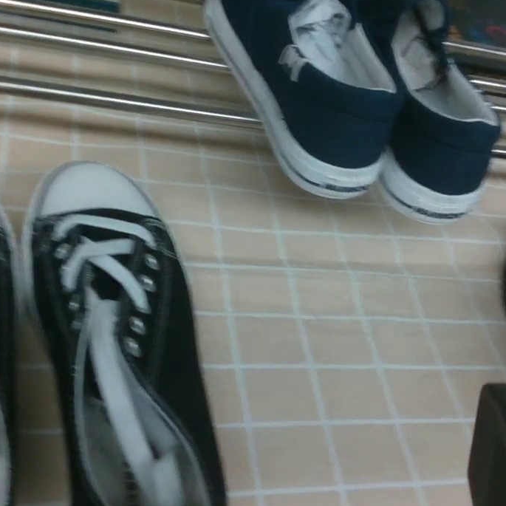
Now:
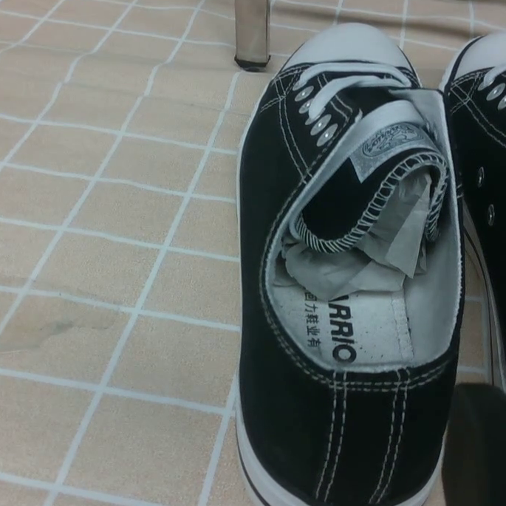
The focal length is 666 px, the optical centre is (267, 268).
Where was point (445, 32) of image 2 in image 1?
[50, 123]
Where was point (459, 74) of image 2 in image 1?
[42, 213]
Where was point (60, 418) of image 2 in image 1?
out of view
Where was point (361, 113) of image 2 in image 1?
out of view
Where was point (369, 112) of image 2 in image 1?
out of view
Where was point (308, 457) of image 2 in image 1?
out of view
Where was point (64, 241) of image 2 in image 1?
out of view
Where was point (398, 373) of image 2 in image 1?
out of view
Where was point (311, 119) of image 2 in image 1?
out of view
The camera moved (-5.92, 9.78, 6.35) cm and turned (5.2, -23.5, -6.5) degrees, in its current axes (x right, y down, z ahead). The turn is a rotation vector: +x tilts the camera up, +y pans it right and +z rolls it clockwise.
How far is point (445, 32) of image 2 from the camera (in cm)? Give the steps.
In image 1: (50, 123)
Lens distortion: small
Without the rotation = (50, 123) rotated by (-5.2, 23.5, 6.5) degrees = (345, 183)
Disparity in y = 183 - 32 = 151 px
Pixels from centre = 183 - 268 = -85 px
Depth = (focal length × move down - pixels from centre × move ahead) / disparity = (666 × 9.78 - (-85) × 6.35) / 151 = (6513.48 - (-539.75)) / 151 = 7053.23 / 151 = 46.7 cm
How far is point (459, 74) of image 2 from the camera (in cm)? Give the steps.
In image 1: (42, 213)
Lens distortion: small
Without the rotation = (42, 213) rotated by (-5.2, 23.5, 6.5) degrees = (327, 267)
Disparity in y = 267 - 74 = 193 px
Pixels from centre = 267 - 268 = -1 px
Depth = (focal length × move down - pixels from centre × move ahead) / disparity = (666 × 9.78 - (-1) × 6.35) / 193 = (6513.48 - (-6.35)) / 193 = 6519.83 / 193 = 33.8 cm
